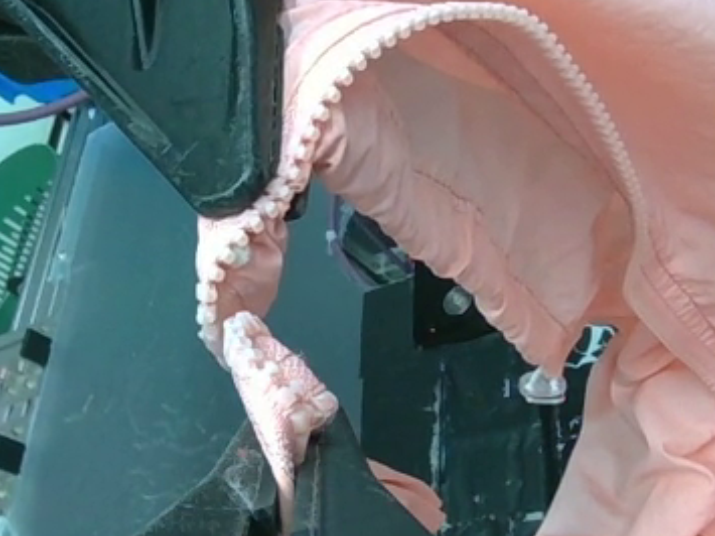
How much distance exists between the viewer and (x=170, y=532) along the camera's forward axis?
8.8 centimetres

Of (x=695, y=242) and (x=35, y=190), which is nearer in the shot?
(x=695, y=242)

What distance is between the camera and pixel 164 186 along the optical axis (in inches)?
32.96

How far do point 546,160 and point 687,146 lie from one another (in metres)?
0.04

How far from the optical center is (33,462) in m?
0.76

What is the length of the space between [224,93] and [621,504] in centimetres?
30.5

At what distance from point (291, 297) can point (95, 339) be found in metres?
0.24

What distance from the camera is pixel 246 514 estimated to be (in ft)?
0.30

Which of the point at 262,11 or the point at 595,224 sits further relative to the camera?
the point at 595,224

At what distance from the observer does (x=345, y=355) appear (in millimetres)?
579

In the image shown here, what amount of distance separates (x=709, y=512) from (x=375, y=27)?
0.961 feet

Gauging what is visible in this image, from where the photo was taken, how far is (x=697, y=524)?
1.162ft

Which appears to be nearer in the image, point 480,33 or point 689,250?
point 480,33

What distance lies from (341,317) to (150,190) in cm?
33.3

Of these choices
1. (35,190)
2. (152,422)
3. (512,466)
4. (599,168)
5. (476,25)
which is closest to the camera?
(476,25)

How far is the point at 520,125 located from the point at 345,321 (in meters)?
0.40

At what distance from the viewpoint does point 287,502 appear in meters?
0.10

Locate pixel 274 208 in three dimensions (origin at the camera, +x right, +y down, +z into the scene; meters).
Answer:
(-0.013, -0.009, 0.135)

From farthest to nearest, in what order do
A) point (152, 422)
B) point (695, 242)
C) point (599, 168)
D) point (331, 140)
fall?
point (152, 422) > point (695, 242) > point (599, 168) > point (331, 140)

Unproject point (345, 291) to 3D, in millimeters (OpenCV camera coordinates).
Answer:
(-9, 17, 609)

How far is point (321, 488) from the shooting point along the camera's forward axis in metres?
0.10

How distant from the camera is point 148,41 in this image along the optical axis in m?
0.15

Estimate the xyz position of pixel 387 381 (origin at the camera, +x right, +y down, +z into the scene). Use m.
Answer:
(0.019, 0.072, 0.544)
